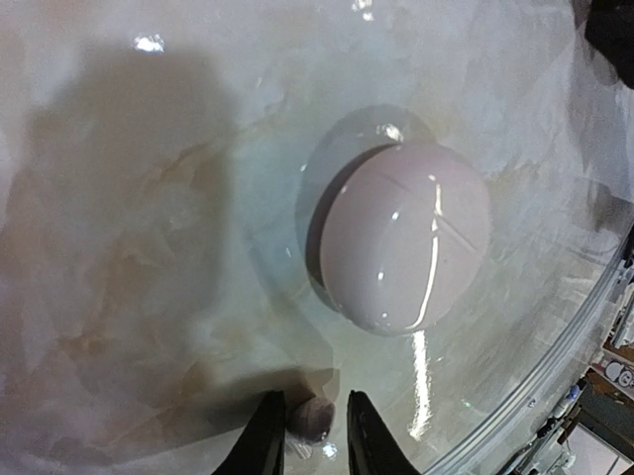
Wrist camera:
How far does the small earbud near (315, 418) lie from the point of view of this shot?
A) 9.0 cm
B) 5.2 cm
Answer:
A
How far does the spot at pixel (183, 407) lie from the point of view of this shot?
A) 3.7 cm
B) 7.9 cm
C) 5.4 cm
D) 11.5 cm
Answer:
B
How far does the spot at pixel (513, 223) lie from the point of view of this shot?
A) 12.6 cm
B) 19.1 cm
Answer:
A
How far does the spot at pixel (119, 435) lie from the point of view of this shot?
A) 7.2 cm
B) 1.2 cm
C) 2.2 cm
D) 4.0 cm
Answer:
A
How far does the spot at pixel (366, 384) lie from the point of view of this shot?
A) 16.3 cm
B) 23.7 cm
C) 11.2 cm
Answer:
C
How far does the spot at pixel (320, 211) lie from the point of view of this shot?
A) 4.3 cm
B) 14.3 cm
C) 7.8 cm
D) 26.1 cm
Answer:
C
